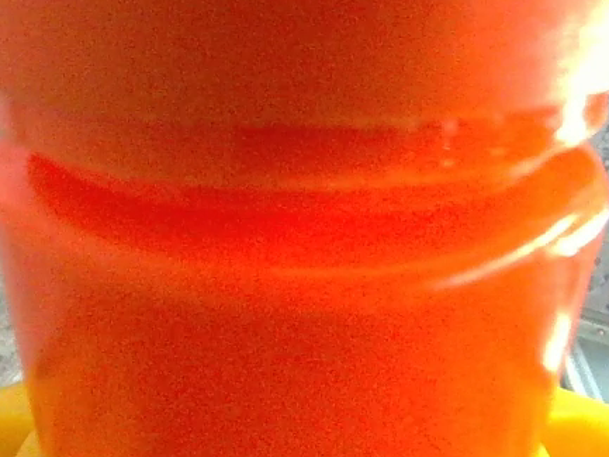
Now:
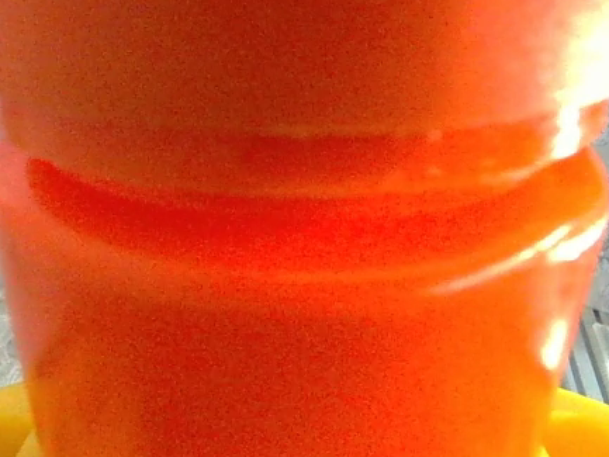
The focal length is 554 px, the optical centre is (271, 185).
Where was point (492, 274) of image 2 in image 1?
moved
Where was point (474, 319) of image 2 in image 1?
moved
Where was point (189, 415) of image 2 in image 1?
moved
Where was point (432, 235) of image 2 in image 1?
moved
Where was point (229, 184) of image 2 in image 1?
moved
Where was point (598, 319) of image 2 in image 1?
hidden
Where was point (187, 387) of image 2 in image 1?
moved
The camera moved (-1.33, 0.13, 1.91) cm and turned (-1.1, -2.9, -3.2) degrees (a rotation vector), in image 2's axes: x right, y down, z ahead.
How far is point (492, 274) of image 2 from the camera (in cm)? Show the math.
Same point in image 1: it moved, so can't triangulate
Depth ≈ 4.3 cm
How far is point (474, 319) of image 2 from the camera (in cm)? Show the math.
Same point in image 1: it moved, so can't triangulate
Depth ≈ 4.3 cm
